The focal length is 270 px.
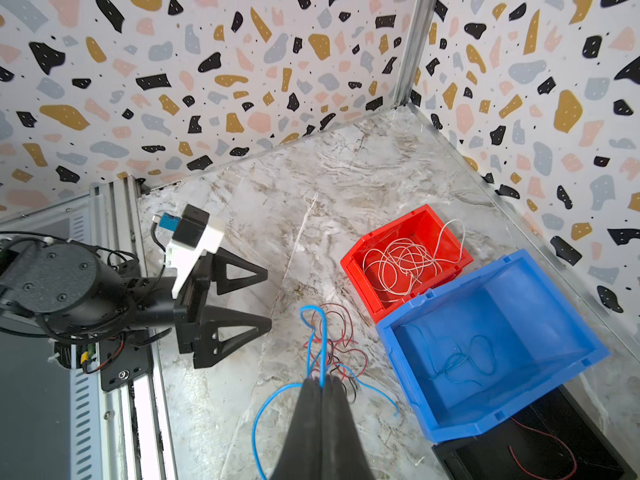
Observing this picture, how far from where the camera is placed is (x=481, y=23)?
20.37 inches

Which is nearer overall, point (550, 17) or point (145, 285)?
point (145, 285)

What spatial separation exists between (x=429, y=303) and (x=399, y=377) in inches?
4.49

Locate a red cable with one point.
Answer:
[575,460]

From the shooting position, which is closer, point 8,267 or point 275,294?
point 8,267

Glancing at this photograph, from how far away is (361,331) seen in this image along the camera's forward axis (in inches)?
17.99

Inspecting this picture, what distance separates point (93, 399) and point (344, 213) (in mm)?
507

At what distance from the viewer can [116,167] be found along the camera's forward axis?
59.2 centimetres

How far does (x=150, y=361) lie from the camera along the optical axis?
17.11 inches

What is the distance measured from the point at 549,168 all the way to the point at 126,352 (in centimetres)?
80.0

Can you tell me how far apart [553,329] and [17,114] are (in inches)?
35.71

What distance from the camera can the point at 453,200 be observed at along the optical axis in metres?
0.585

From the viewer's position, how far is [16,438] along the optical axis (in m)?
0.388

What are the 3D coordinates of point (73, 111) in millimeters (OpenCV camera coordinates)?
(-443, -215, 485)

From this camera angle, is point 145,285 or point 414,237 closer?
point 145,285

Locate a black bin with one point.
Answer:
(464, 450)

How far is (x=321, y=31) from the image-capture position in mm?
561

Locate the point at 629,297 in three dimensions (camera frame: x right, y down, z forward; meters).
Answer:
(0.530, 0.091, 0.455)

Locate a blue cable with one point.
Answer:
(255, 432)

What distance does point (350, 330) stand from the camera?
1.503 feet

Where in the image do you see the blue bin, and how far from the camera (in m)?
(498, 415), 0.306 m
